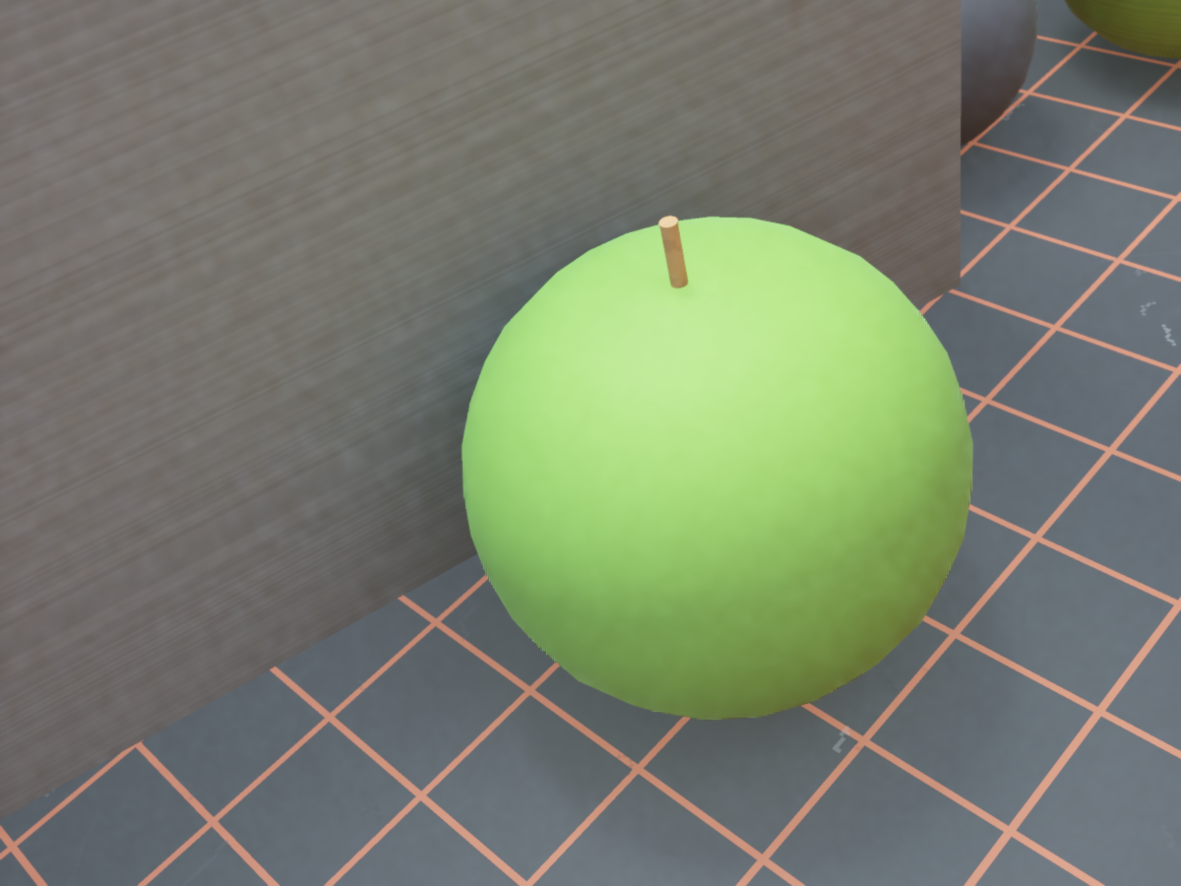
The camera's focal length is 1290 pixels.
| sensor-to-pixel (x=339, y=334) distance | 206 mm |
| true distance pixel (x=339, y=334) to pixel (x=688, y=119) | 69 mm |
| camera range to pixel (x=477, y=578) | 244 mm |
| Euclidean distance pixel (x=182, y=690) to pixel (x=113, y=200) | 94 mm |
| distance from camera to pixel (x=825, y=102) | 231 mm |
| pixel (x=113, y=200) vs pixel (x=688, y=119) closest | Pixel (x=113, y=200) |
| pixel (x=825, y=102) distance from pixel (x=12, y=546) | 154 mm |
